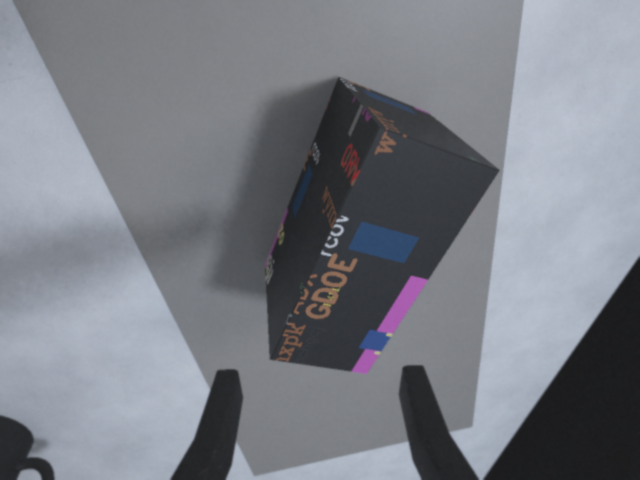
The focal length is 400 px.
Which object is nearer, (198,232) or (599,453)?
(198,232)

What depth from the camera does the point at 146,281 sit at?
302 mm

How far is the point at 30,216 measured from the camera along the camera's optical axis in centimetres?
26.1

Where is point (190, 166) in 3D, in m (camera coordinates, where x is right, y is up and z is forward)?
(-0.082, 0.047, 0.256)

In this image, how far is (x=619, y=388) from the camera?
61.3 centimetres

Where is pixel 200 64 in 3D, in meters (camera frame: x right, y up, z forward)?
(-0.067, 0.098, 0.225)

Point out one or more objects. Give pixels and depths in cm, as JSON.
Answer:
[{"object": "box", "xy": [366, 228], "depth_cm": 19.0}]

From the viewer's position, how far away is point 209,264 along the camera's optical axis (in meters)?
0.300

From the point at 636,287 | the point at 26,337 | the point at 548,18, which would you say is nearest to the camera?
the point at 548,18

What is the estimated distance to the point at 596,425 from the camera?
64.9cm

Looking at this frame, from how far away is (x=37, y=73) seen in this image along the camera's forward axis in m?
0.217

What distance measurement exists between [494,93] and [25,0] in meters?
0.264

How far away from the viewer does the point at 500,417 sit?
484 millimetres

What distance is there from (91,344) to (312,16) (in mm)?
296

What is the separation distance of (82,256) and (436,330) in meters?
0.300

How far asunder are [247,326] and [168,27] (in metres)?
0.225

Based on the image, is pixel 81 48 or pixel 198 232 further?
pixel 198 232

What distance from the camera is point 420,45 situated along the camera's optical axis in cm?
23.6
